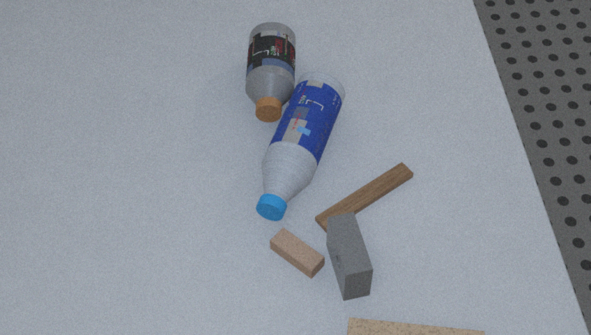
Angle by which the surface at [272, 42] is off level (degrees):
5 degrees
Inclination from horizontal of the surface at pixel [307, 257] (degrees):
0 degrees
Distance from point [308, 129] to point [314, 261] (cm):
14.6 cm
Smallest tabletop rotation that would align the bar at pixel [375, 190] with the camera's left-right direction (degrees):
37 degrees
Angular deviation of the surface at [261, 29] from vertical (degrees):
65 degrees
